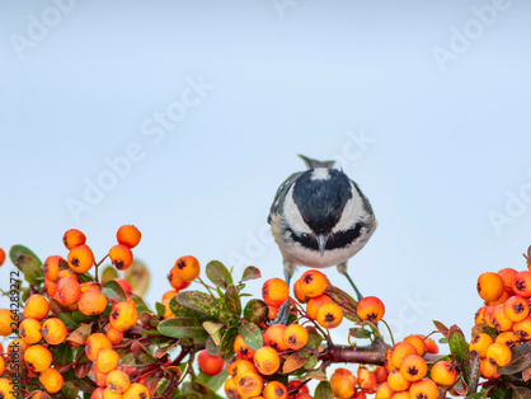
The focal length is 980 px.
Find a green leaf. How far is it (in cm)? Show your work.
Pixel: (203, 304)
Edges: (178, 294), (229, 315)
Apparent size = √((229 - 178)² + (315 - 294)²) = 55 px
Real size ≈ 1.7 cm
Distance from the camera = focal length × real size / apparent size = 980 × 1.7 / 55 = 30.3 cm
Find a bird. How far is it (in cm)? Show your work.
Pixel: (320, 220)
Edges: (285, 318), (329, 160)
Apparent size = √((329 - 285)² + (318 - 160)²) = 164 px
Real size ≈ 6.7 cm
Distance from the camera = focal length × real size / apparent size = 980 × 6.7 / 164 = 40.0 cm
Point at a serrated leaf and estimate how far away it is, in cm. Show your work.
Pixel: (183, 328)
Edges: (158, 325), (206, 332)
Apparent size = √((206 - 158)² + (332 - 325)²) = 49 px
Real size ≈ 1.5 cm
Distance from the camera = focal length × real size / apparent size = 980 × 1.5 / 49 = 30.0 cm
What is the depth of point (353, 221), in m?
0.406
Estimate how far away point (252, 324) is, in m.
0.291
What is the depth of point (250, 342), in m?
0.287
